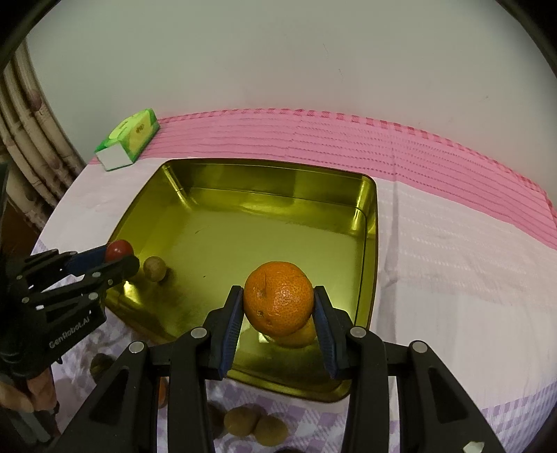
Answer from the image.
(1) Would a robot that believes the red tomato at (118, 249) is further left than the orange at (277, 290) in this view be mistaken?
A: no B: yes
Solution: A
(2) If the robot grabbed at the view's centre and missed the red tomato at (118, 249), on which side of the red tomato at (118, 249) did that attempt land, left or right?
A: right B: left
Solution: A
